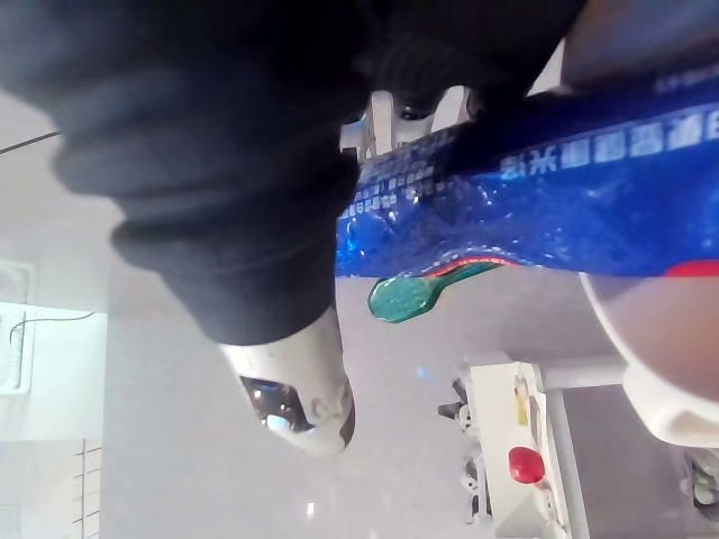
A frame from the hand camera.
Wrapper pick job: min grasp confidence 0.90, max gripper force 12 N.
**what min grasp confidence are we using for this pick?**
The minimum grasp confidence is 0.90.

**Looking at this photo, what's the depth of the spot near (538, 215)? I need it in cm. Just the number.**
7.7

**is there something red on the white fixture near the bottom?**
Yes, a small red object is sitting on it.

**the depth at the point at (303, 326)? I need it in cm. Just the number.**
7.9

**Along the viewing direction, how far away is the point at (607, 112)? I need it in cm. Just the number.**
6.2

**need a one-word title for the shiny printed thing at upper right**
Packaging

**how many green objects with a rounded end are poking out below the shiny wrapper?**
Just one

